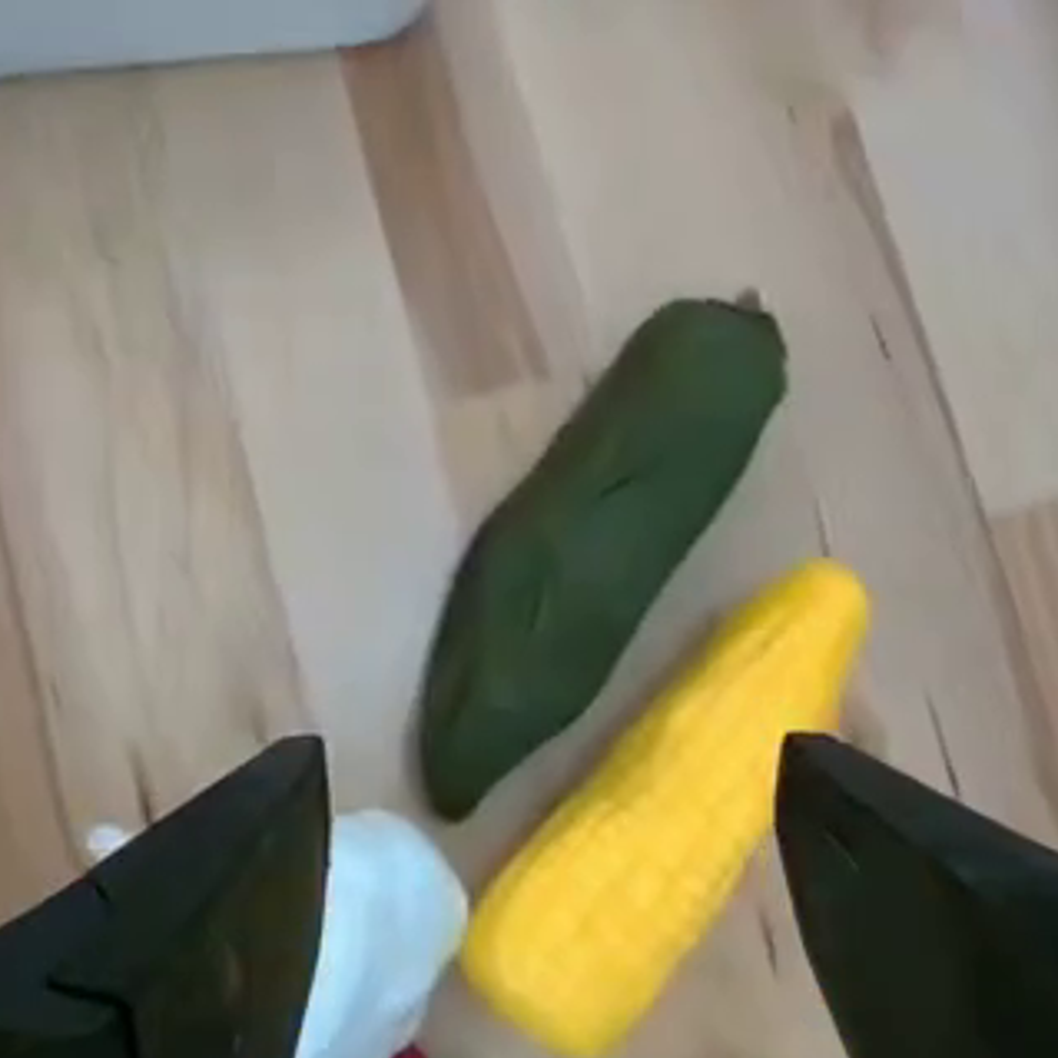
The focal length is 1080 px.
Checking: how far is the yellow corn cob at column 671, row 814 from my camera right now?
It's about 21.0 cm away.
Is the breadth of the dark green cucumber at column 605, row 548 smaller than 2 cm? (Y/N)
N
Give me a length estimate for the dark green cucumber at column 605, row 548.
I'd say 12.5 cm.
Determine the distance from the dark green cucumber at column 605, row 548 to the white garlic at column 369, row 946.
About 9.2 cm.
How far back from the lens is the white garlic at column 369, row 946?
It's about 18.3 cm away.
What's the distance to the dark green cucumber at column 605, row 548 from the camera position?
Around 22.1 cm.
